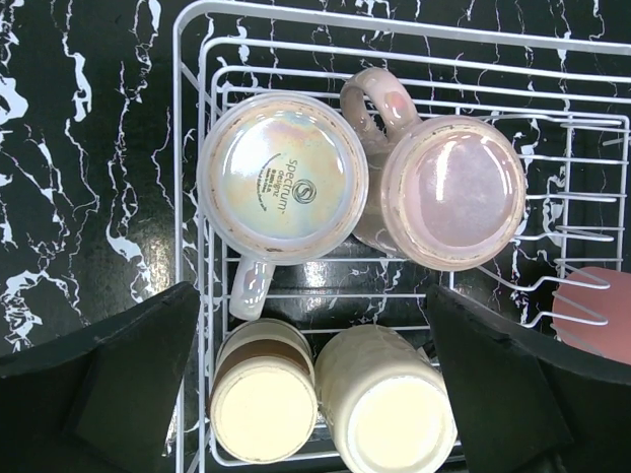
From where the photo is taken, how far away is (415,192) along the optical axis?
0.20m

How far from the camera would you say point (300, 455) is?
13.29 inches

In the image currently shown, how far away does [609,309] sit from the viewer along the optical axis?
11.70 inches

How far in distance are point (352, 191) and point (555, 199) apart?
0.28 m

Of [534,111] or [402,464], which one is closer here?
[402,464]

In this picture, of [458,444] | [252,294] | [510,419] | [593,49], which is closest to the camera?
[510,419]

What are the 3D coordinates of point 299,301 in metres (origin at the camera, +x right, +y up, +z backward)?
(-0.013, -0.056, -0.339)

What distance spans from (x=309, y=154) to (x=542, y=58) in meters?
0.31

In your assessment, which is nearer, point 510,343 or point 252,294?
point 510,343

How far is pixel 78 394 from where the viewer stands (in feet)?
0.25

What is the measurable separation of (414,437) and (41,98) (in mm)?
363

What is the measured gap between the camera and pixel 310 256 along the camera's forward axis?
0.654 feet

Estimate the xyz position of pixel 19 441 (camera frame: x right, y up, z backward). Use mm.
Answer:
(-47, -32, -62)

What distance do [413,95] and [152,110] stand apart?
0.725 feet

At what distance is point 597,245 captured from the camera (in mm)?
384

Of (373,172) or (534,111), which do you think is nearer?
(373,172)

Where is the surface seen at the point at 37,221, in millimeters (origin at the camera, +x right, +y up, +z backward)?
(-215, 11, -305)

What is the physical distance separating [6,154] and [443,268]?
32.7cm

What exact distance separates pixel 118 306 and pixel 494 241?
28.0cm

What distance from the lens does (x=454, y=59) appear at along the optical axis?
0.36 meters

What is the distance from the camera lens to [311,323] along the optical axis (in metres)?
0.34

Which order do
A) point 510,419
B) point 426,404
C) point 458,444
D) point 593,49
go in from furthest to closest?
point 458,444 → point 593,49 → point 426,404 → point 510,419

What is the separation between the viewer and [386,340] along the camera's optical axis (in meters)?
0.29
